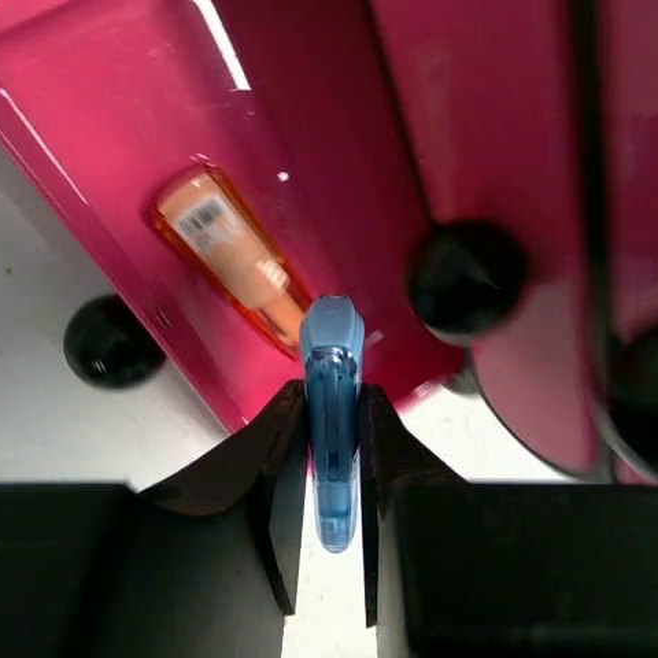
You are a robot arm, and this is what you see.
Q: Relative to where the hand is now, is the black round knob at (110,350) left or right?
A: Left
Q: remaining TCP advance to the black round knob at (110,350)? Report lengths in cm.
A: About 1.4 cm
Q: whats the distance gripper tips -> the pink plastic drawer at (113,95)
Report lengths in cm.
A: About 10.9 cm
